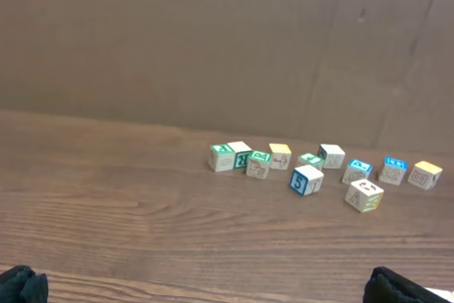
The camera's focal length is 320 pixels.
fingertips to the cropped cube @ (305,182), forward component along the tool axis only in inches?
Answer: 12.5 inches.
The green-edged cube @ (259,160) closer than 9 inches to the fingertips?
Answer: Nope.
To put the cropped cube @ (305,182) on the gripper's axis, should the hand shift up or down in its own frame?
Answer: Down.
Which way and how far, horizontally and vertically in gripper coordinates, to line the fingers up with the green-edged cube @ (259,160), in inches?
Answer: 3.7 inches right, then 4.6 inches down.
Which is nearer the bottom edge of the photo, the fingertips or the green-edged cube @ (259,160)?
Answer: The fingertips.
